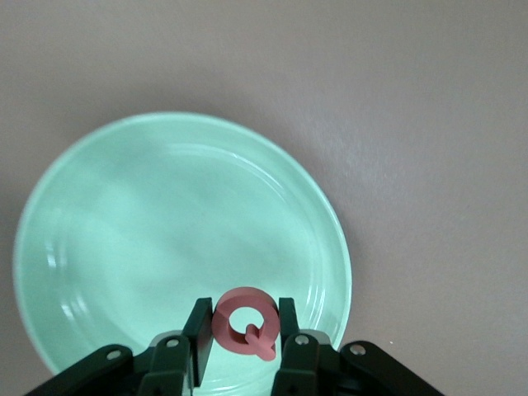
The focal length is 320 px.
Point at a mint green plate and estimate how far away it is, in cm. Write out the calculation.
Pixel: (169, 209)
Opposite edges: (15, 251), (338, 221)
Size in pixels = sqrt((338 - 15)**2 + (251 - 221)**2) = 324 px
Actual size ~ 18.7 cm
Depth = focal length * actual size / size in pixels = 320 * 18.7 / 324 = 18.5 cm
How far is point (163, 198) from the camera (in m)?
0.198
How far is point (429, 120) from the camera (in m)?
0.188
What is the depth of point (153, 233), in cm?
20.1
